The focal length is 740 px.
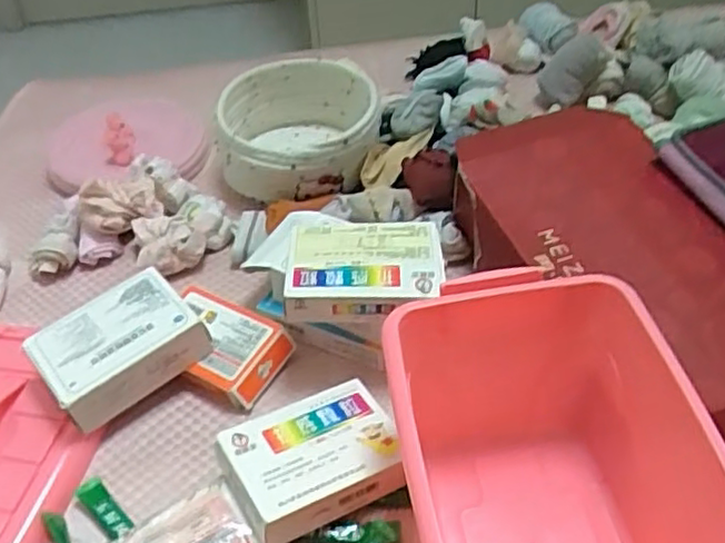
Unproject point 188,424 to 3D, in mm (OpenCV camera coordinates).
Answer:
(-161, 142, 685)

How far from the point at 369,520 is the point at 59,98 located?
31.96 inches

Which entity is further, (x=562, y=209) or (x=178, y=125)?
(x=178, y=125)

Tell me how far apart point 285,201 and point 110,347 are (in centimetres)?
26.3

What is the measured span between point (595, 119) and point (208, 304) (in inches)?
18.74

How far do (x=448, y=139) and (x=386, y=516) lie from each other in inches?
18.76

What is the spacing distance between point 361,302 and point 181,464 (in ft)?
0.712

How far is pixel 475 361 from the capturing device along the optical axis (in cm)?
57.1

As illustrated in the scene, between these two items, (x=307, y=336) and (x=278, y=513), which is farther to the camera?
(x=307, y=336)

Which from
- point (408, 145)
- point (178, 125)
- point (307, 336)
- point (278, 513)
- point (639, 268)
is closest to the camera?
point (278, 513)

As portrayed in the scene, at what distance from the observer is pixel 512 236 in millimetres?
699

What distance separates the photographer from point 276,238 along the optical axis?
0.762 meters

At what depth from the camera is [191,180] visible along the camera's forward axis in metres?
0.926

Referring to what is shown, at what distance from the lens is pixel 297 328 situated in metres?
0.731

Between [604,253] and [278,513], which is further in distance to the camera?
[604,253]

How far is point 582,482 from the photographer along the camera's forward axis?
0.606 meters

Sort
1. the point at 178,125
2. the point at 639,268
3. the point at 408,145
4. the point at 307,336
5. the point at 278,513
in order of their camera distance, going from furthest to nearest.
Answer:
the point at 178,125 → the point at 408,145 → the point at 307,336 → the point at 639,268 → the point at 278,513

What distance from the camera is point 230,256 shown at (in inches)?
32.53

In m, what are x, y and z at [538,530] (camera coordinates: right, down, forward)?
(0.138, 0.203, 0.581)

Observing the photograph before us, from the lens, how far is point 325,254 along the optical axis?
2.205 feet

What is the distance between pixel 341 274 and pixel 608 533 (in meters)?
0.300

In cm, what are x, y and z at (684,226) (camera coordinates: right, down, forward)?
(30.8, -4.3, 70.9)

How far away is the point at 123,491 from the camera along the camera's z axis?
0.646 metres
